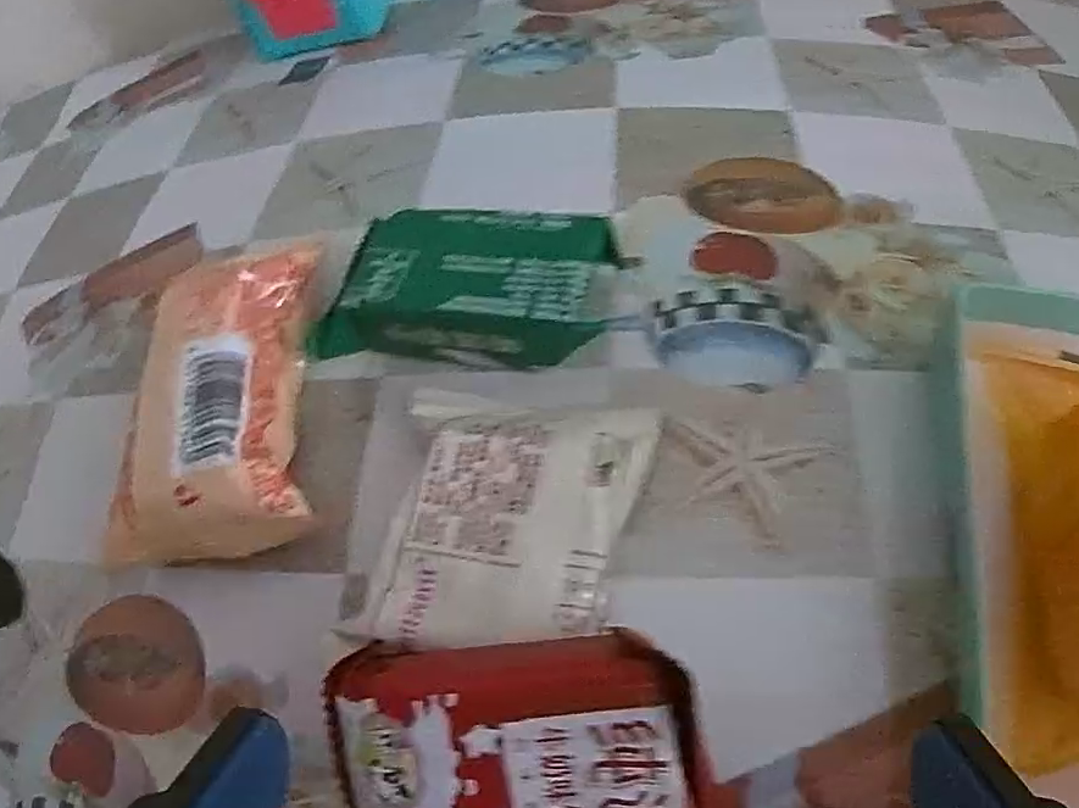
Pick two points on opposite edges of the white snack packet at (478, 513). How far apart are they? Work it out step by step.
Real size ≈ 5.0 cm
Opposite edges: (407, 493), (610, 552)
Size in the image = √((610 − 407)² + (552 − 493)²) = 211 px
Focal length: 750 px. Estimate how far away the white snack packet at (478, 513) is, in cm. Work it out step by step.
Depth = focal length × real size ÷ size in the image = 750 × 5.0 ÷ 211 = 17.8 cm
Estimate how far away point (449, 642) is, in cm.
15.5
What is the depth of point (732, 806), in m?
0.155
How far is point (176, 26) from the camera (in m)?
0.339
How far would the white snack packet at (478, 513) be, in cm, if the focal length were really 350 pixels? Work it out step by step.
Depth = focal length × real size ÷ size in the image = 350 × 5.0 ÷ 211 = 8.3 cm
